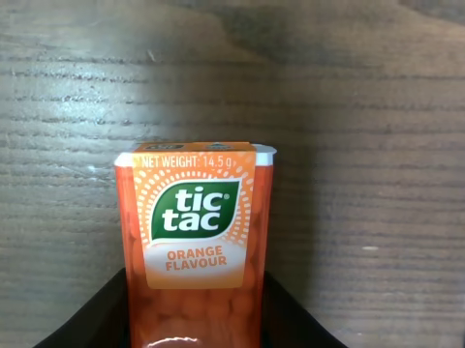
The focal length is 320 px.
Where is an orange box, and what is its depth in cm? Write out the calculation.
Position in the image: (194, 185)
Edges: (124, 245), (265, 245)
Span in the image = 265 - 124 = 141 px
Physical span ~ 3.3 cm
Distance from the camera = focal length * physical span / span in the image = 320 * 3.3 / 141 = 7.5 cm
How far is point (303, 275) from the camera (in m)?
0.096
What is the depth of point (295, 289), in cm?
9.8
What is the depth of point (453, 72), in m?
0.084
